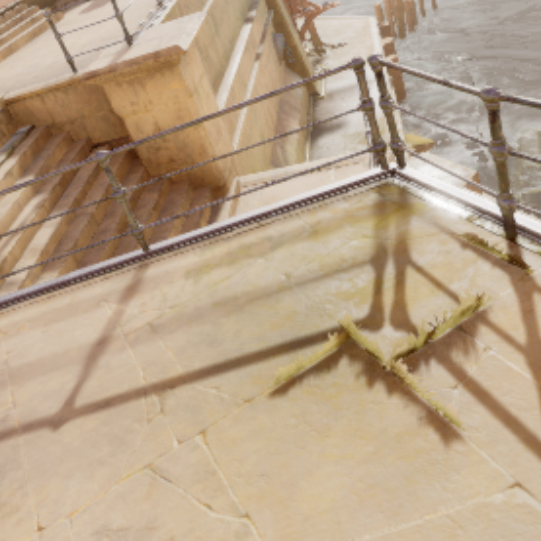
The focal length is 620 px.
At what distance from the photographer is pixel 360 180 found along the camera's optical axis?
5.09 metres

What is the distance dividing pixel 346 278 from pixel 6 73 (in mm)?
8882

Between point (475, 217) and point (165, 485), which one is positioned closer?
point (165, 485)

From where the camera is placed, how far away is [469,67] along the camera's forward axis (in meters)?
23.9

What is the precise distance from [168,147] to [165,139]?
0.44 feet

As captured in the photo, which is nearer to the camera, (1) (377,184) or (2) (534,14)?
(1) (377,184)

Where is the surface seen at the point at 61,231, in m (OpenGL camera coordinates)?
(-2.67, 0.50, -7.67)

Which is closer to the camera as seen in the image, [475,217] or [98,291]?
[475,217]

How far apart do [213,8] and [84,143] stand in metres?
5.52

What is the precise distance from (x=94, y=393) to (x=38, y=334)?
977mm

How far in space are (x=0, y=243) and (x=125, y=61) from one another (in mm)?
2889

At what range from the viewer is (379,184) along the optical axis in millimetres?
5049

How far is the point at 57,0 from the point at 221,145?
8.68 metres

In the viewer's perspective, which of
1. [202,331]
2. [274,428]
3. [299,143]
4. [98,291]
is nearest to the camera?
[274,428]

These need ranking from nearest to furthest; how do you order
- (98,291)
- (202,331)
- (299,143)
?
1. (202,331)
2. (98,291)
3. (299,143)

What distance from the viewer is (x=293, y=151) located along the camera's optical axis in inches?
617

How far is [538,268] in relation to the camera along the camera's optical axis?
12.9ft

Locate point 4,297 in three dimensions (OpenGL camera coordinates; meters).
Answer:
(-2.30, -0.23, -5.22)

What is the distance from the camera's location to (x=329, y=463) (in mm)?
3308

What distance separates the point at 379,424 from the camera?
340 centimetres

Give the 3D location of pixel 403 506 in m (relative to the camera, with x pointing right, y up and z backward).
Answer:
(0.54, -0.98, -3.06)

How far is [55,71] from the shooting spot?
935cm

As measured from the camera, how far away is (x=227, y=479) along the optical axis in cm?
338
